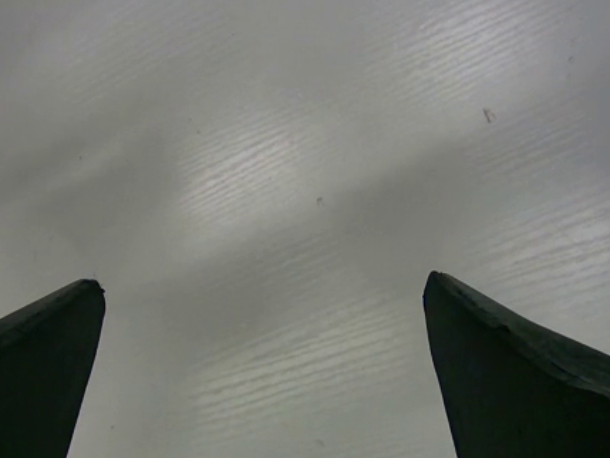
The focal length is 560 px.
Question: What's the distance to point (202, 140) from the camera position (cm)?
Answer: Around 30.0 centimeters.

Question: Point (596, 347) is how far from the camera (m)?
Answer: The camera is 0.277 meters from point (596, 347).

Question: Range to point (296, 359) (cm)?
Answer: About 31.0 centimeters.

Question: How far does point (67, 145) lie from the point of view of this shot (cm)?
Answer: It's about 31.7 centimeters away.

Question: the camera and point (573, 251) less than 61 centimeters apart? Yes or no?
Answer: yes

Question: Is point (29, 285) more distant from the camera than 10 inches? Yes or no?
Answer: yes

